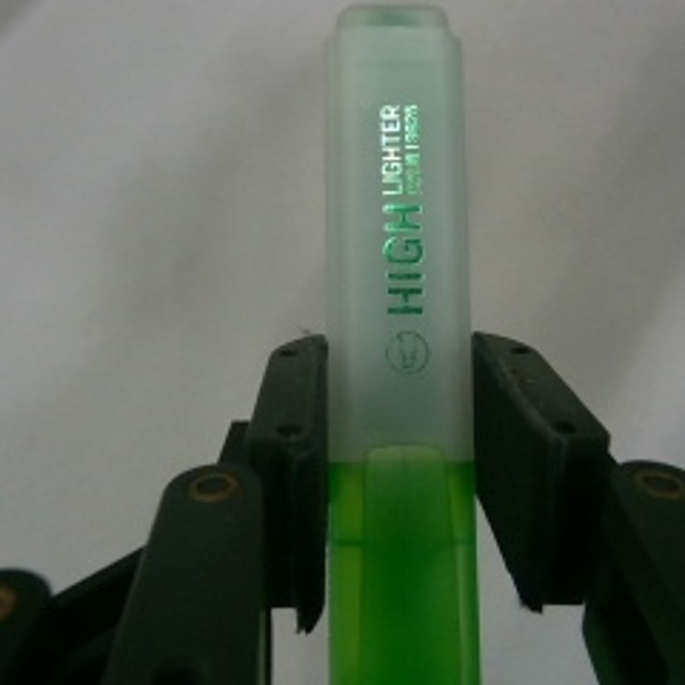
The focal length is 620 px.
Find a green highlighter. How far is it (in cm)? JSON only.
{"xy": [401, 489], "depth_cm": 8.2}
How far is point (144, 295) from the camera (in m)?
0.166
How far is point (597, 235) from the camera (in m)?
0.198
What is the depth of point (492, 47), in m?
0.202
